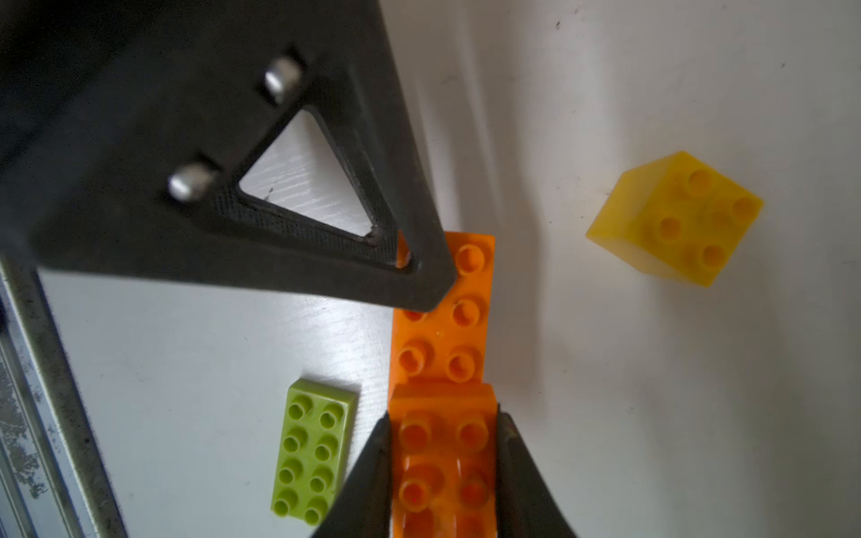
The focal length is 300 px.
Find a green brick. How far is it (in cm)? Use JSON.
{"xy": [321, 408], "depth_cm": 15.1}
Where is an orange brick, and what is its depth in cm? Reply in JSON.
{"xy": [441, 339], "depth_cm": 9.6}
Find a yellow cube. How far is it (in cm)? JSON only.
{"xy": [677, 215], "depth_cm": 9.8}
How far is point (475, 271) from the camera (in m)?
0.095
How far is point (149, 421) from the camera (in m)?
0.163
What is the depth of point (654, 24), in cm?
13.3
